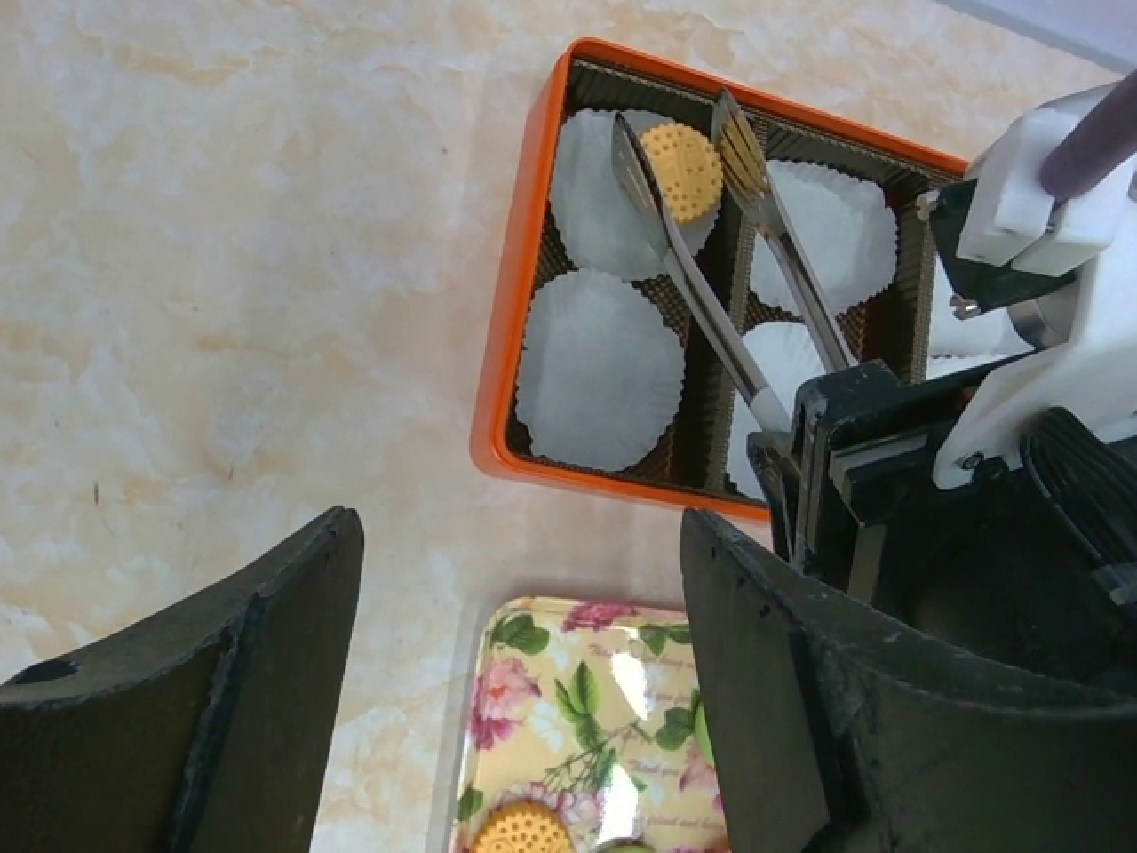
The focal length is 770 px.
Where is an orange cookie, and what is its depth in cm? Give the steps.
Location: (681, 151)
Opposite edges: (668, 123), (705, 211)
Apparent size = √((705 - 668)² + (211 - 123)²) = 95 px
True size ≈ 4.7 cm
Distance from the camera = focal length × true size / apparent size = 770 × 4.7 / 95 = 38.1 cm
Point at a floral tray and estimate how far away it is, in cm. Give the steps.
Location: (581, 747)
Opposite edges: (469, 723), (691, 726)
Apparent size = √((691 - 469)² + (726 - 723)²) = 222 px
True size ≈ 11.2 cm
Distance from the camera = focal length × true size / apparent size = 770 × 11.2 / 222 = 38.8 cm
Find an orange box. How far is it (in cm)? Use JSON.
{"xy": [508, 462], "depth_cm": 32.3}
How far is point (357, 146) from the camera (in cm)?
37.6
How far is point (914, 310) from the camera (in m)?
0.392
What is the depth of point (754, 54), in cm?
43.8
